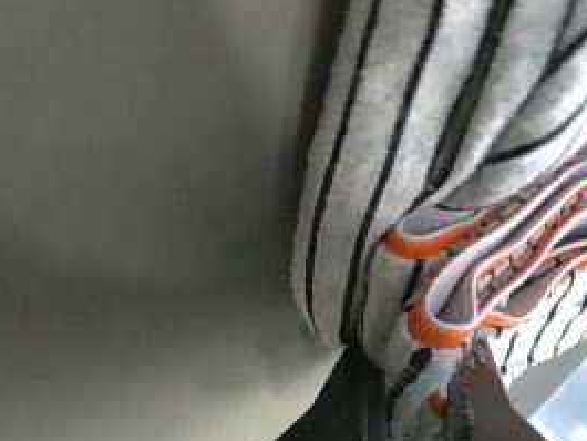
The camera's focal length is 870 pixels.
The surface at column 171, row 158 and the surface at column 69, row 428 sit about 41 mm from each other.
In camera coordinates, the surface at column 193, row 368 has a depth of 126 mm.
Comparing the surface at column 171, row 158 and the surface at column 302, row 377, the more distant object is the surface at column 302, row 377.
